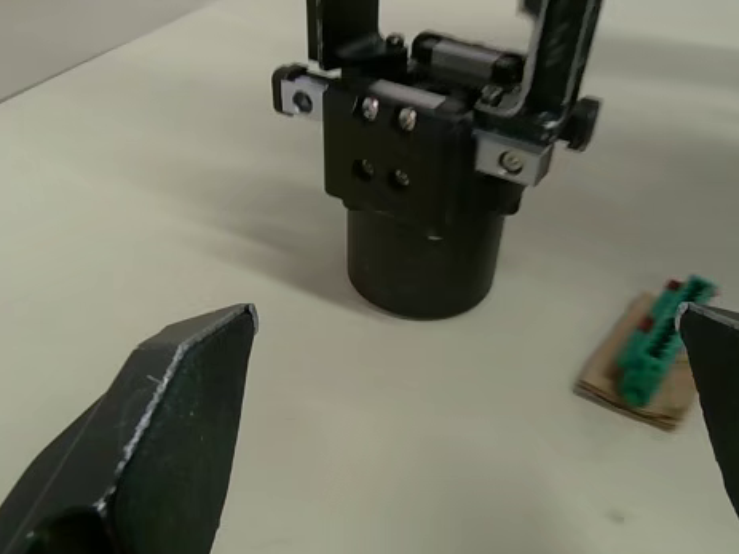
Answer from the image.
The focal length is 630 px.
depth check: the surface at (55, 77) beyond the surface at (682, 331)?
yes
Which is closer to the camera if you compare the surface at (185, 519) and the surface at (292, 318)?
The surface at (185, 519) is closer to the camera.
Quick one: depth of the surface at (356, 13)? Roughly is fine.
About 0.17m from the camera.
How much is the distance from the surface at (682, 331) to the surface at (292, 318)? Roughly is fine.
Estimated: 0.11m.
